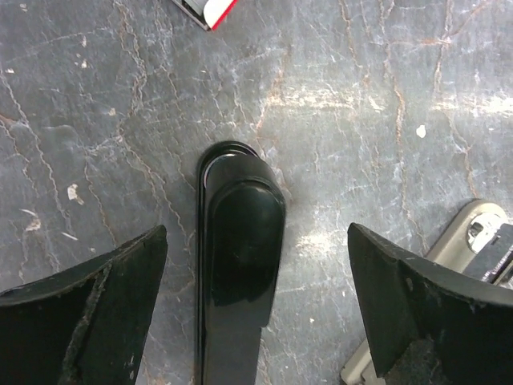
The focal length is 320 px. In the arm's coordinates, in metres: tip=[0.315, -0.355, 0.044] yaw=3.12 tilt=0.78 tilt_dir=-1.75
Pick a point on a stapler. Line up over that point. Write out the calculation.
Stapler: at (207, 14)
Spot straight below the gripper: (256, 234)
Error right in the image ≈ -0.021 m
Error up in the image ≈ 0.105 m
Image right, in the arm's axes = (cos(yaw), sin(yaw)) = (cos(3.12), sin(3.12)) = (-1.000, 0.022)
Image up, in the arm's axes = (-sin(yaw), cos(yaw)) = (-0.022, -1.000)
Move = error right · image right + error up · image up = -0.021 · (-1.000, 0.022) + 0.105 · (-0.022, -1.000) = (0.019, -0.105) m
New position = tip + move = (0.315, -0.355) + (0.019, -0.105) = (0.334, -0.460) m
Distance to move = √(0.019² + (-0.105)²) = 0.107 m
Lined up to begin with (within 0.02 m)? 0.107 ≥ 0.02, so no
